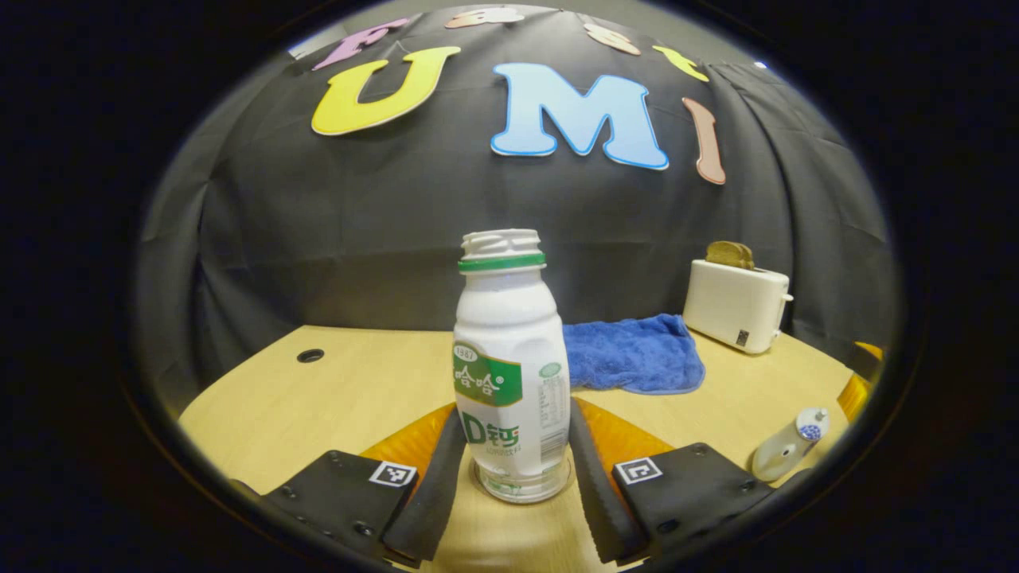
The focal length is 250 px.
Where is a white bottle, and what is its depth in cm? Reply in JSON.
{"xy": [511, 368], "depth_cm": 9.2}
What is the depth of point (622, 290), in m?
0.483
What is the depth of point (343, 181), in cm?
35.9
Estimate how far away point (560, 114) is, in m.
0.368
